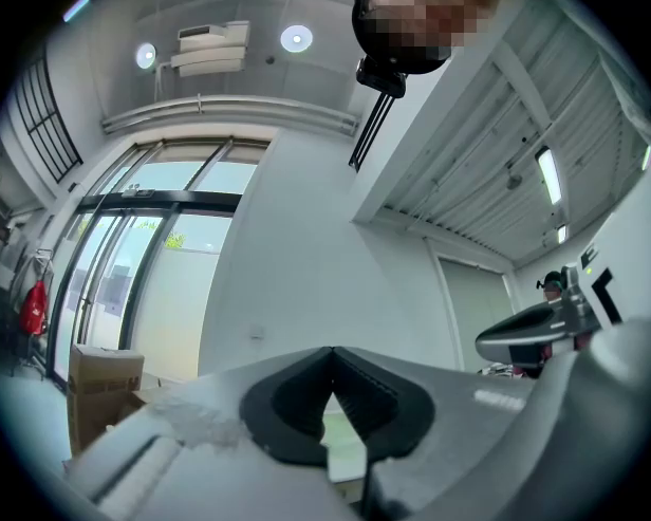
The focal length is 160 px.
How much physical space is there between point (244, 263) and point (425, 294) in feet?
5.818

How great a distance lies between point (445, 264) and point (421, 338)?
4.872 ft

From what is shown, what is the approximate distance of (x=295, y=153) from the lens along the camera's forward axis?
2.120 meters

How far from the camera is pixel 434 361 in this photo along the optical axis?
117.7 cm

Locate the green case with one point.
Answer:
[347, 457]

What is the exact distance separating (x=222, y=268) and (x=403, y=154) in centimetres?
161.6

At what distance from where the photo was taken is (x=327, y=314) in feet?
3.797

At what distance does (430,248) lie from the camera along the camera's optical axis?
190.1 centimetres

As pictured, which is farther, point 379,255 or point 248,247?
point 379,255

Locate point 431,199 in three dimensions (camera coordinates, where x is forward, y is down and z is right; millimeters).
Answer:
(1647, -749, 1269)

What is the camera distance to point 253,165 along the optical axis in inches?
92.61

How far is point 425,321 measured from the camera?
1.363 metres

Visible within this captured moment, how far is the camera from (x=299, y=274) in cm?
125.3

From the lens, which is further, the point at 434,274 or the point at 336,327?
the point at 434,274

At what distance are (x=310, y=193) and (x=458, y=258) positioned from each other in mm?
2529

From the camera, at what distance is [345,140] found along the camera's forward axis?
287.4 centimetres

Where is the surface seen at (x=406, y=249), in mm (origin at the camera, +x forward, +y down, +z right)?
(1760, -130, 952)

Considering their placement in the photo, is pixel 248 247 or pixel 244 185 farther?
pixel 244 185
